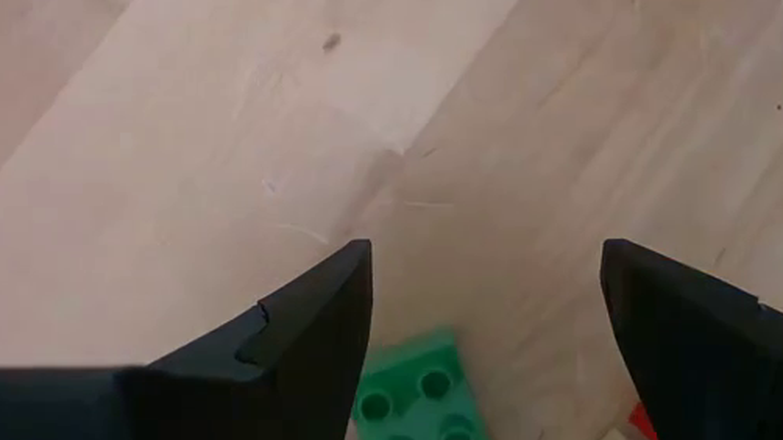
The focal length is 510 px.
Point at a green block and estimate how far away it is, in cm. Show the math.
Pixel: (409, 403)
Endpoints: (358, 431), (471, 391)
Apparent span = sqrt((471 - 358)^2 + (431 - 391)^2) = 120 px
Real span: about 3.1 cm
Depth = focal length * real span / apparent span = 510 * 3.1 / 120 = 13.2 cm
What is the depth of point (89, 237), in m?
0.148
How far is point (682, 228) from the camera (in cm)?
15.6
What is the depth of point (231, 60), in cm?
15.2
